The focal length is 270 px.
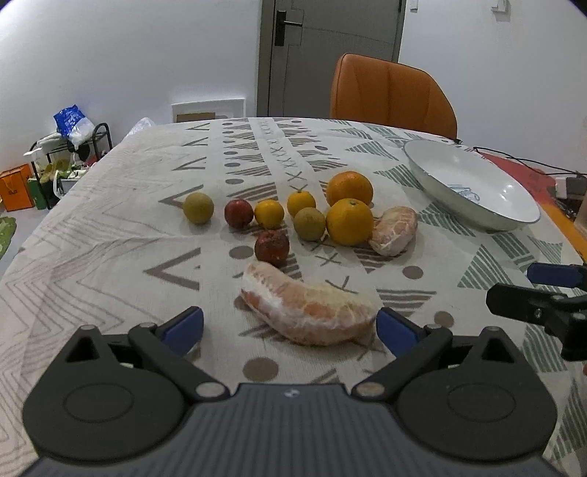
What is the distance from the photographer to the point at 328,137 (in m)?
0.40

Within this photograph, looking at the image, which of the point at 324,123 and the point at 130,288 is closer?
the point at 130,288

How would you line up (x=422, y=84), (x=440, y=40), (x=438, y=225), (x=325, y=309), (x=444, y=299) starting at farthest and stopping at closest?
(x=440, y=40) > (x=422, y=84) > (x=438, y=225) > (x=444, y=299) > (x=325, y=309)

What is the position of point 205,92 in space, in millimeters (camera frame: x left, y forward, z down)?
(512, 1381, -909)

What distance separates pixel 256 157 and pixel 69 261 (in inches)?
9.39

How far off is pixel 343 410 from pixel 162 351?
0.06 m

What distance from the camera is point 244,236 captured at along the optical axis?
0.21m

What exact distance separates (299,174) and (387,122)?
640mm

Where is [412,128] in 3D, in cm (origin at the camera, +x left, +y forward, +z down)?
(-39.3, 76.8, -37.8)

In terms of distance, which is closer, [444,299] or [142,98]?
[444,299]

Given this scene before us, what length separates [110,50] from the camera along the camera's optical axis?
1040 millimetres

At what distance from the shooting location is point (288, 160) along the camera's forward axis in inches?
12.30

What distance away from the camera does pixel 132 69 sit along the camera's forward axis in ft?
3.85

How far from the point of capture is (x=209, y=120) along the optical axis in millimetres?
452

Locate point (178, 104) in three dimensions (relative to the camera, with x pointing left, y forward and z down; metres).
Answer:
(0.674, 1.368, -0.836)

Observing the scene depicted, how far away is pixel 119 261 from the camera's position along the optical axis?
17.8cm

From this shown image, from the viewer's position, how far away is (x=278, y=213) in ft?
0.71

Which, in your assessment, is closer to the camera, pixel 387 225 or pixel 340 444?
pixel 340 444

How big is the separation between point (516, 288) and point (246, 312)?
0.524 feet

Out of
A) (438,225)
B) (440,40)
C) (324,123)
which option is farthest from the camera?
(440,40)

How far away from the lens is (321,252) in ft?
0.68

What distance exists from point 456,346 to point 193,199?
0.676 ft

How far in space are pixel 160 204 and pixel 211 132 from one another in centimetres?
22.1
